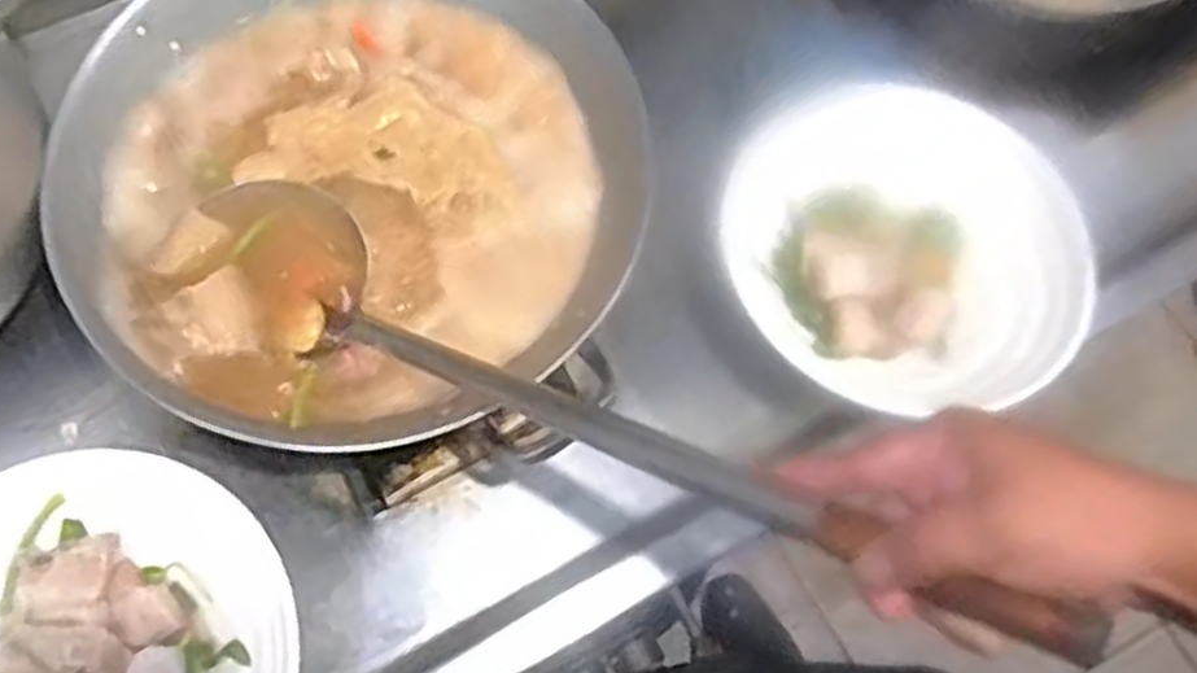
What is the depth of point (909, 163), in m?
0.642
